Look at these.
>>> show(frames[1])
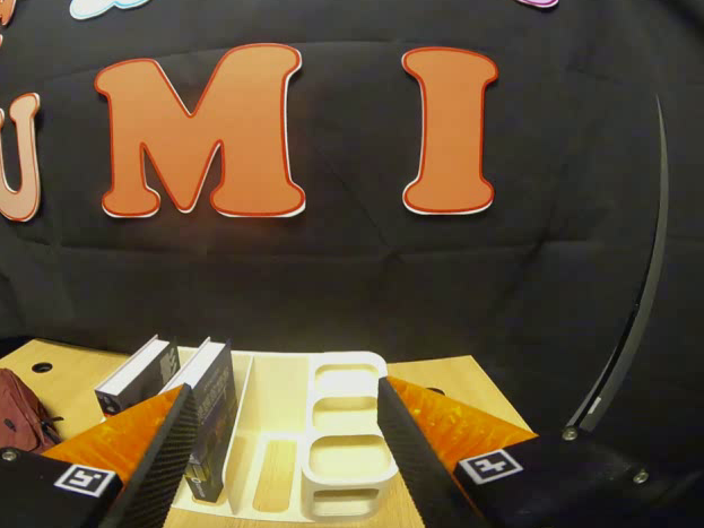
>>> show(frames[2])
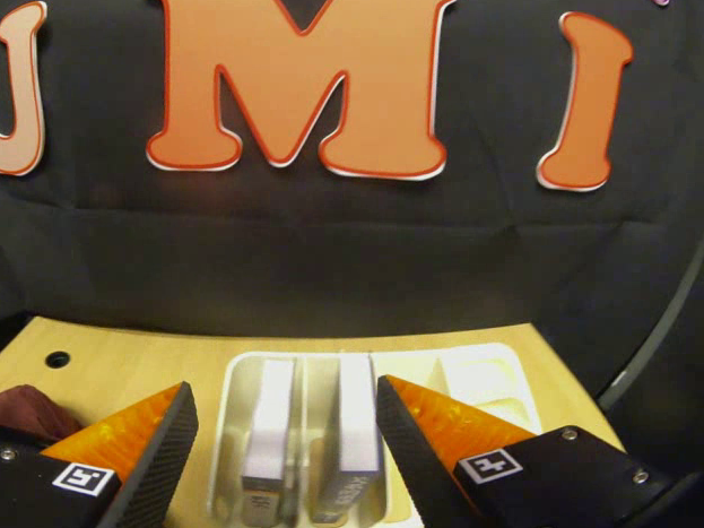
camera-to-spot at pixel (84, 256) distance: 450 mm
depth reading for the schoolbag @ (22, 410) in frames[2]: 276 mm
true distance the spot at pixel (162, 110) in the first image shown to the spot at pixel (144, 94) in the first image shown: 47 mm
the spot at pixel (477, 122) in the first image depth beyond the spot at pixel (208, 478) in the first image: 173 mm
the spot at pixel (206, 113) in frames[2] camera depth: 334 mm
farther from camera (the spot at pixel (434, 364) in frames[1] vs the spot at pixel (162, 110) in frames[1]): The spot at pixel (434, 364) in frames[1]
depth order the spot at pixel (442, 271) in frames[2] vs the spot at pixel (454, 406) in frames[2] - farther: The spot at pixel (442, 271) in frames[2]
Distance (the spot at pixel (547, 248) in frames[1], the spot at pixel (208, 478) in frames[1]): 688 mm
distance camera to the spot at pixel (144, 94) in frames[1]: 432 mm
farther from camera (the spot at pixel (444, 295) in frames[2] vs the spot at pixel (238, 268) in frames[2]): The spot at pixel (444, 295) in frames[2]
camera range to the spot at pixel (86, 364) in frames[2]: 488 mm
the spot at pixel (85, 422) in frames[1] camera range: 443 mm
